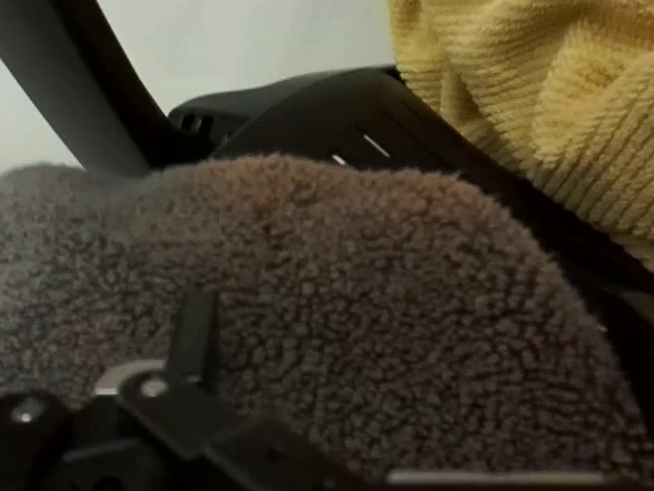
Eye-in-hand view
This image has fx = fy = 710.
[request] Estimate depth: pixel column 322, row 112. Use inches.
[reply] Pixel column 322, row 112 sits about 12.9 in away.
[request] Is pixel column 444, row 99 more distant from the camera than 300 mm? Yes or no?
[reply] yes
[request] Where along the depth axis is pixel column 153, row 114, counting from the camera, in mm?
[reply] 296 mm, roughly.
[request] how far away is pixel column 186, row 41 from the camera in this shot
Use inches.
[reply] Pixel column 186, row 41 sits about 44.2 in away.
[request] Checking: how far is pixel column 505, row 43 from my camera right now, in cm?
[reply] 33.1 cm.
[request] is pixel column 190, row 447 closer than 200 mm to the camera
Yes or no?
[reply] yes
